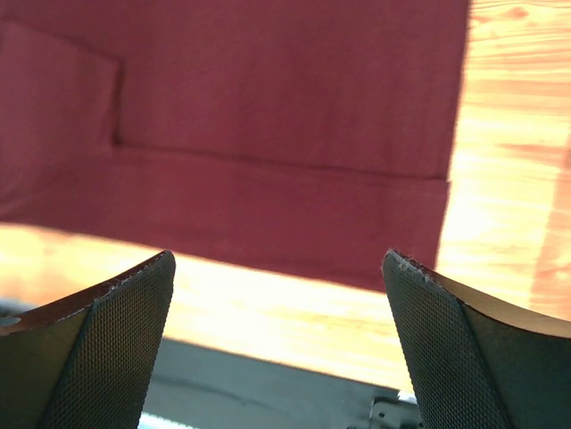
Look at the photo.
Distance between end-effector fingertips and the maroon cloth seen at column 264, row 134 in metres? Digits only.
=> 0.237
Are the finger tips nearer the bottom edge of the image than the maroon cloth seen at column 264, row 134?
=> yes
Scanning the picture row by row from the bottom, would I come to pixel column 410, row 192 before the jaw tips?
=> no
